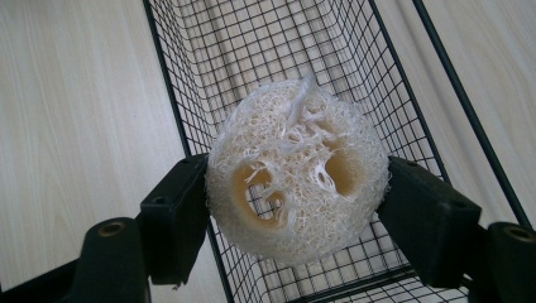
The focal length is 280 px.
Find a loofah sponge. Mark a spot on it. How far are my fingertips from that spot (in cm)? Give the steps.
Where the fingertips would meet: pixel (289, 167), depth ~ 11.2 cm
Loofah sponge: pixel (296, 145), depth ~ 7.7 cm
Ahead = object depth - fingertip depth = 7.7 - 11.2 = -3.5 cm
Right of the fingertips ~ -0.1 cm
Down from the fingertips ~ -0.8 cm
Distance = sqrt(ahead**2 + right**2 + down**2) = sqrt((-3.5)**2 + (-0.1)**2 + (-0.8)**2) = 3.6 cm
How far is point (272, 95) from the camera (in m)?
0.080
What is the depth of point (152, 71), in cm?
27.4
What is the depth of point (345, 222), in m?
0.078
